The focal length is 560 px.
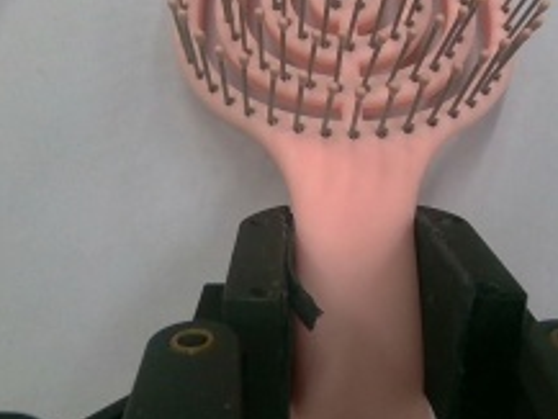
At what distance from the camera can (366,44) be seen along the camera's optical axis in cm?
9.6

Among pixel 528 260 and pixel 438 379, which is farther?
pixel 528 260

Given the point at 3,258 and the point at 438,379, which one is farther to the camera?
the point at 3,258

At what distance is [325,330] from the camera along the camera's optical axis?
8.3cm

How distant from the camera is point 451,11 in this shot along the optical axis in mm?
96

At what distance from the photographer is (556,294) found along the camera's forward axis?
0.378ft

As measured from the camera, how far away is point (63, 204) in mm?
121

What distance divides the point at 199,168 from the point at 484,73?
0.060 m

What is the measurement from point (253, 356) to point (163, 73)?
7.8cm

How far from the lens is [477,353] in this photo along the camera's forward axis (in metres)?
0.071

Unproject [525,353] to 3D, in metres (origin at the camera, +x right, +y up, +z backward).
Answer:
(0.030, -0.018, -0.067)

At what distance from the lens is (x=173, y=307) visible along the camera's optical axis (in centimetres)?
11.5

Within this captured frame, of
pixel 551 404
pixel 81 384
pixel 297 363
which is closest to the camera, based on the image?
pixel 551 404

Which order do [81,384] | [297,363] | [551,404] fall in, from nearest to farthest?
[551,404] < [297,363] < [81,384]

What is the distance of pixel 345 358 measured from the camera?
8.2cm

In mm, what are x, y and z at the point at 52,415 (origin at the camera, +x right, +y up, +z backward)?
(-45, -41, -110)

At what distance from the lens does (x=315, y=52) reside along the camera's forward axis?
0.310 ft

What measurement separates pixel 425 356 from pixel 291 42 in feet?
0.185

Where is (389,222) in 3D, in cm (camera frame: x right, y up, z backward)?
(1.8, -0.2, -9.0)

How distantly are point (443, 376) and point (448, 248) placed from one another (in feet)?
0.061

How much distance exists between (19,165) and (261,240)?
6.5cm

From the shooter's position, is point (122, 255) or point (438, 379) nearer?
point (438, 379)

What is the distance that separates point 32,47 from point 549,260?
12.3 cm
